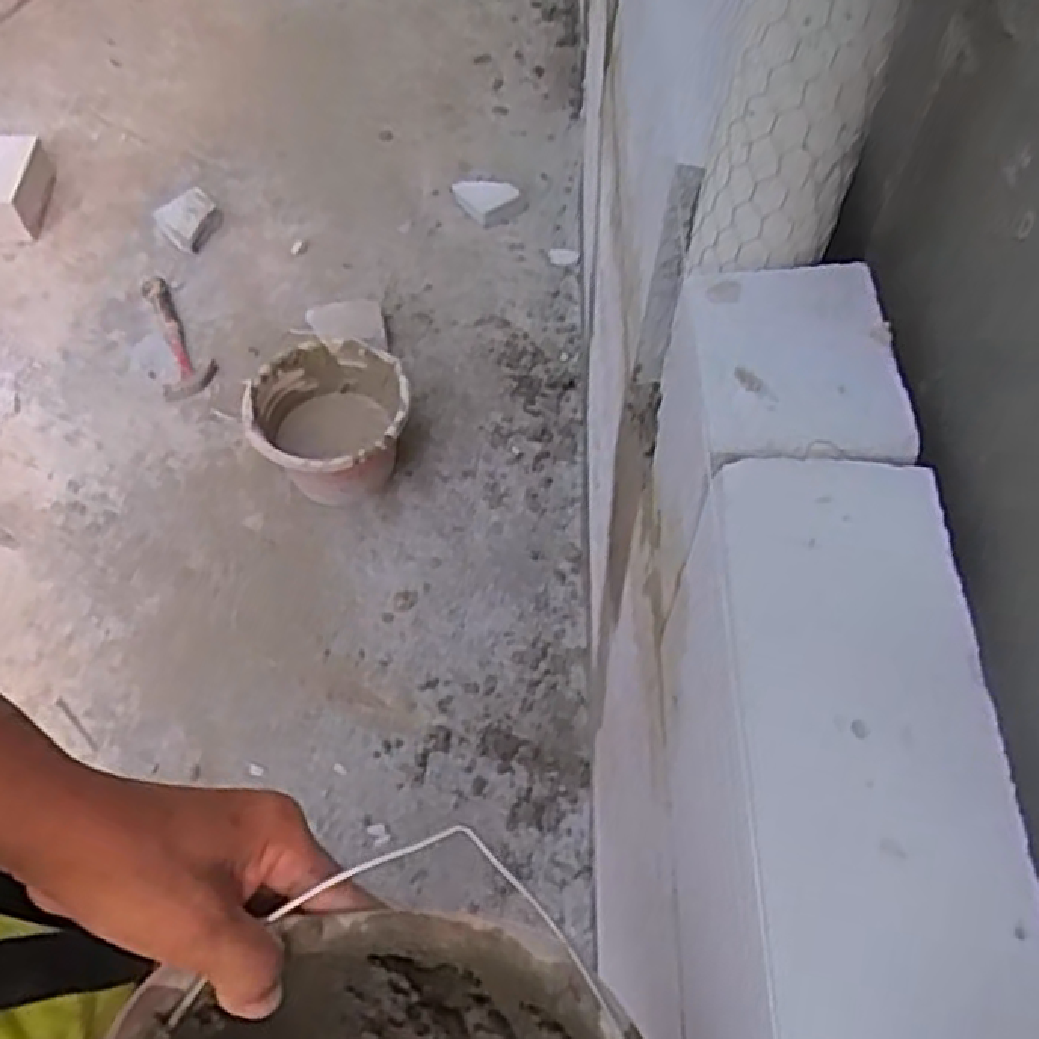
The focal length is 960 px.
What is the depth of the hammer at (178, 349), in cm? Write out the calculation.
Opposite edges: (158, 276), (185, 398)
Real size across the view ≈ 21.8 cm
Size in pixels = sqrt((185 - 158)^2 + (398 - 276)^2) = 125 px
Depth = focal length * real size / size in pixels = 960 * 21.8 / 125 = 167.4 cm
